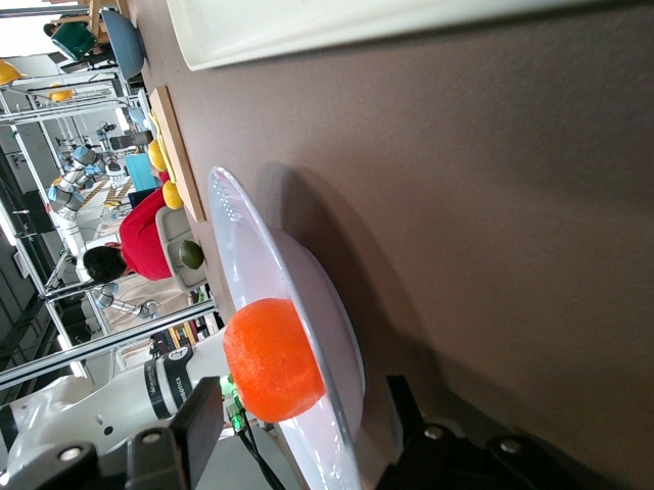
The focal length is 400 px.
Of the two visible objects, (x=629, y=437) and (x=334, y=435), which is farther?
(x=334, y=435)

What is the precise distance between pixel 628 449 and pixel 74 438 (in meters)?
0.749

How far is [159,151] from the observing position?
3.329ft

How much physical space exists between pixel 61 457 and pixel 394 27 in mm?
132

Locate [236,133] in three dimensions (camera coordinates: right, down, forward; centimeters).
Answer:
(-7.2, -8.8, 30.5)

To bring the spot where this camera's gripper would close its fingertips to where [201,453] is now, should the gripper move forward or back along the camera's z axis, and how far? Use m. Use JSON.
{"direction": "back", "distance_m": 0.033}

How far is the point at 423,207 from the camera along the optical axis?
0.386ft

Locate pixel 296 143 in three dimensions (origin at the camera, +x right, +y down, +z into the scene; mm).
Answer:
(-16, -51, 194)

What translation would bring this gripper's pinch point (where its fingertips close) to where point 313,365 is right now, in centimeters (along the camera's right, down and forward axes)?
(0.2, 0.1, 3.9)

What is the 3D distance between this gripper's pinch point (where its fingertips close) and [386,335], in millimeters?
42

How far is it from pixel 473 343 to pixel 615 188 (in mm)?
62

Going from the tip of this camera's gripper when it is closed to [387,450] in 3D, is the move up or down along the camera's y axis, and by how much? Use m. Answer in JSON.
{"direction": "down", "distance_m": 0.049}

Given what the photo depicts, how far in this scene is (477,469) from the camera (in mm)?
103

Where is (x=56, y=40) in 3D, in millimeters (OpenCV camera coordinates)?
(-627, -475, 901)

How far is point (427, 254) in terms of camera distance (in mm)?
123

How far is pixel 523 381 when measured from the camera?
0.101 m

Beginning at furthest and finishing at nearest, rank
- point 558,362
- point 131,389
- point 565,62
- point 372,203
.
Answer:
point 131,389
point 372,203
point 558,362
point 565,62

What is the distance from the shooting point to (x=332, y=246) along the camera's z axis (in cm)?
19.3

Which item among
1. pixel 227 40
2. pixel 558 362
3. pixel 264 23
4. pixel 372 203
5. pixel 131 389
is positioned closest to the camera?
pixel 558 362

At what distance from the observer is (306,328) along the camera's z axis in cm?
13.9

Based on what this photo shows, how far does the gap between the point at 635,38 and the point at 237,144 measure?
0.934ft

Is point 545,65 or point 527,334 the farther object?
point 527,334

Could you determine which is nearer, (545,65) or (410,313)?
(545,65)

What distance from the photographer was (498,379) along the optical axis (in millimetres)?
110

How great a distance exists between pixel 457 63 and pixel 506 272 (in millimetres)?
50

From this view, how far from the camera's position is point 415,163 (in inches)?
4.52

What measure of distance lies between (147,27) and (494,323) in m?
0.740
